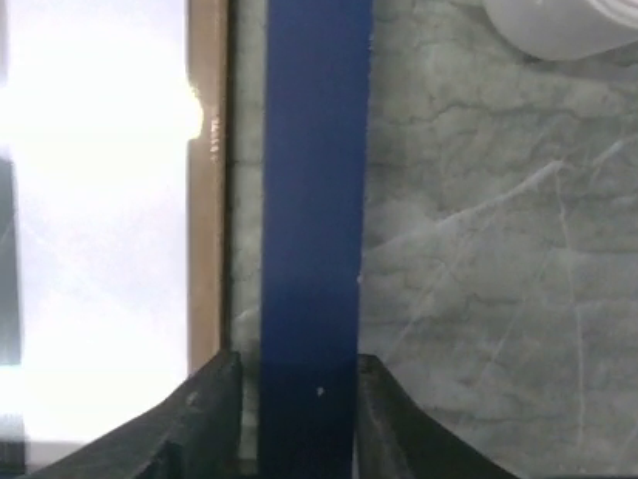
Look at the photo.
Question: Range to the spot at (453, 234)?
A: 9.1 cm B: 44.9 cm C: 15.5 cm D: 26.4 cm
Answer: C

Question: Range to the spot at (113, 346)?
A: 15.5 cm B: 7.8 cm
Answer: A

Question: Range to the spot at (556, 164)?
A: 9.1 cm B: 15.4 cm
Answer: B

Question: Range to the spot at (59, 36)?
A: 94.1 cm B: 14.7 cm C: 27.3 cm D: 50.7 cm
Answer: B

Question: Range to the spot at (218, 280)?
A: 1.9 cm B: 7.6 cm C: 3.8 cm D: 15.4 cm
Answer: D

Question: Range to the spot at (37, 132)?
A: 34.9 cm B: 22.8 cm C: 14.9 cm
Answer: C

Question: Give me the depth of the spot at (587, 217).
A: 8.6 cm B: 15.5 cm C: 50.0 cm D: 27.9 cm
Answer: B

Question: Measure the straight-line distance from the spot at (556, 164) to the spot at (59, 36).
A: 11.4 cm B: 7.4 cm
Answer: A

